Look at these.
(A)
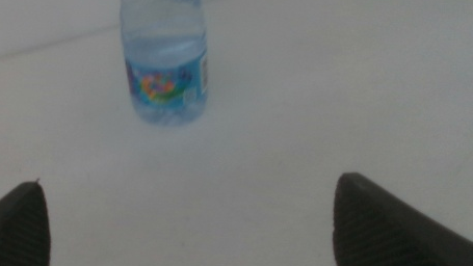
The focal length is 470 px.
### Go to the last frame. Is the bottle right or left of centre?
Left

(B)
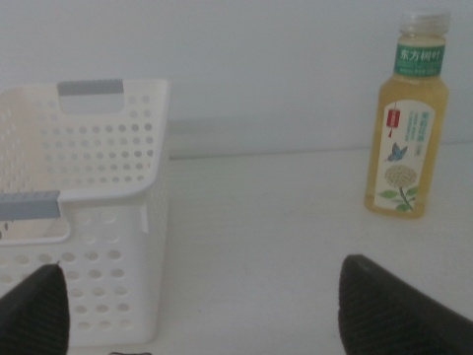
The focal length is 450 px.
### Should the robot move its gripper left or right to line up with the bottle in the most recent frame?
Right

